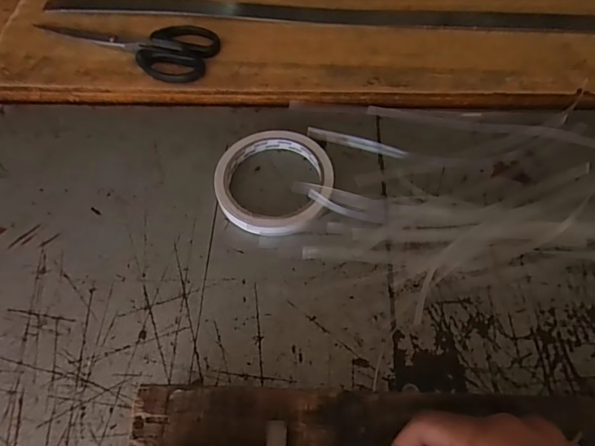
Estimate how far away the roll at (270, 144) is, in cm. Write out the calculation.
Endpoints: (213, 181), (334, 181)
True size ≈ 9.9 cm
Size in pixels = 334 − 213 = 121 px
Focal length ≈ 450 px
Depth = focal length × true size / size in pixels = 450 × 9.9 / 121 = 36.8 cm
